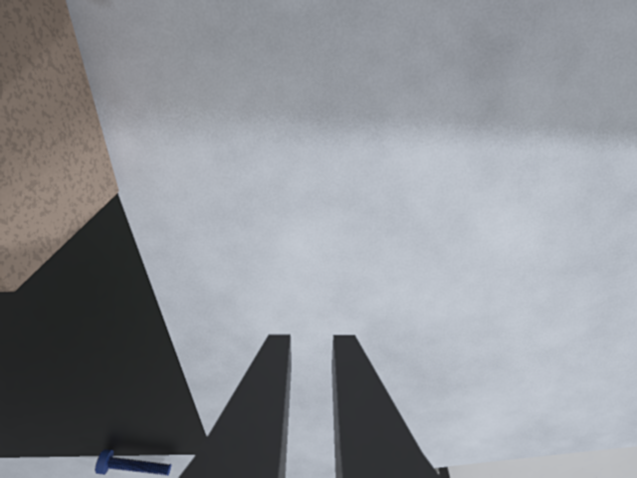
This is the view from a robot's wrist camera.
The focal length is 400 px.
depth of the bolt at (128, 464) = 278 millimetres
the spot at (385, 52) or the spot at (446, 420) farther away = the spot at (446, 420)
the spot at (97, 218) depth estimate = 183 millimetres
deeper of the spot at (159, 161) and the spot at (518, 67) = the spot at (159, 161)
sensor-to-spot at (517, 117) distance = 156 millimetres
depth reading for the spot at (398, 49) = 144 millimetres
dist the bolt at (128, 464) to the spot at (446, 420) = 221 millimetres
